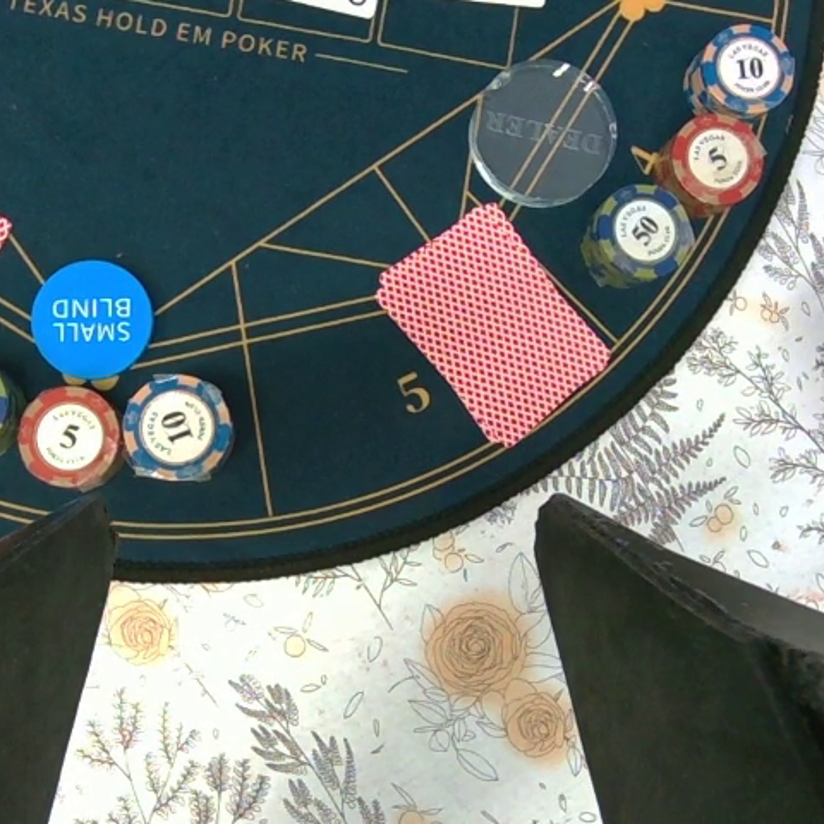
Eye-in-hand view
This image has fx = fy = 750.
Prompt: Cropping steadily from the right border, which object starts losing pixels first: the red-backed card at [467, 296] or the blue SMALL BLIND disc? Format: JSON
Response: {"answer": "the red-backed card"}

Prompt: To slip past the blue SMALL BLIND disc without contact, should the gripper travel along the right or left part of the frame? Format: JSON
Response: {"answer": "right"}

